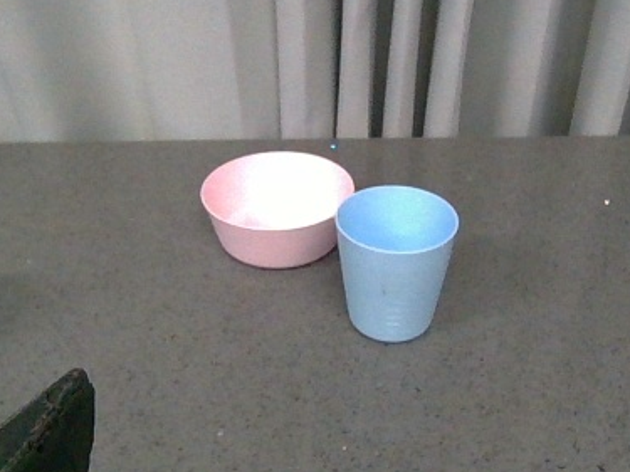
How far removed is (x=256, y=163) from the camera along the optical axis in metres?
0.579

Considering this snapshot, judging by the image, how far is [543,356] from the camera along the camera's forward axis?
428 mm

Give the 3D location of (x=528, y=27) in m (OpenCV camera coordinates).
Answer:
(0.209, -0.204, 0.653)

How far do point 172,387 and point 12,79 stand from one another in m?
0.429

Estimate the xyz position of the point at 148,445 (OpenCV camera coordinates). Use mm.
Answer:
(-93, 118, 374)

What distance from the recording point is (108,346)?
443 mm

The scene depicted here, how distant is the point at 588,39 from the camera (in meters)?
0.674

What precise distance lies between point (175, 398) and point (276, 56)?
38.6 centimetres

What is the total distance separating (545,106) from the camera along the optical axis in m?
0.720

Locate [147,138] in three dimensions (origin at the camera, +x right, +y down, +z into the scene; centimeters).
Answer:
(-18.5, -10.8, 73.7)

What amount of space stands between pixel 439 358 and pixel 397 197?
11.0 centimetres

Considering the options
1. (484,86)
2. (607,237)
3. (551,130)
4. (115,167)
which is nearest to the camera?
(607,237)

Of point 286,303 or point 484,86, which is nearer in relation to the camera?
point 286,303

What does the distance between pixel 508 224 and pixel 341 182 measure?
145 mm

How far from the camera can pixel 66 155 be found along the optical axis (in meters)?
0.682

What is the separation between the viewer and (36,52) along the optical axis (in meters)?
0.670

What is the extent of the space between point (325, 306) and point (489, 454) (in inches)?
6.16

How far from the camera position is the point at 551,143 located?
690 millimetres

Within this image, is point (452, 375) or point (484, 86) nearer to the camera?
point (452, 375)

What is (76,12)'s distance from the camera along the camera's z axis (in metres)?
0.656

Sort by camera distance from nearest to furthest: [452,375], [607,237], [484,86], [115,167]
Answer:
[452,375], [607,237], [115,167], [484,86]

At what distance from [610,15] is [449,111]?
176 millimetres

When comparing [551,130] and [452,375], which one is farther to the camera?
[551,130]
